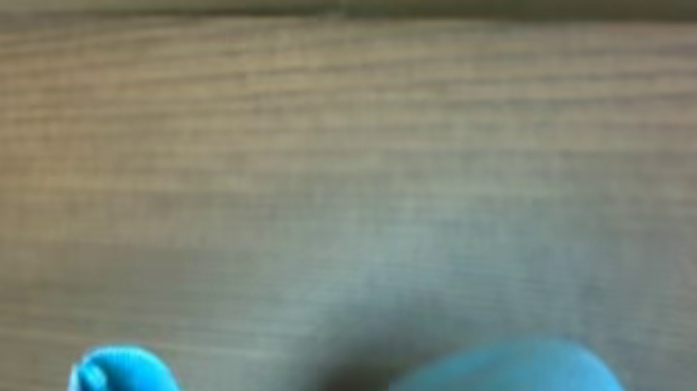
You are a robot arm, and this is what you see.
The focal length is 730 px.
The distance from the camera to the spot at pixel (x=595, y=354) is 25.0cm.
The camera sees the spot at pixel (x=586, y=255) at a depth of 25.9cm.
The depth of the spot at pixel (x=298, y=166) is 27.6cm.
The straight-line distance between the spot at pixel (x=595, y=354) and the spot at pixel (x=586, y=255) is 3.3cm.
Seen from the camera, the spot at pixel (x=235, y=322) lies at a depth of 26.3cm.
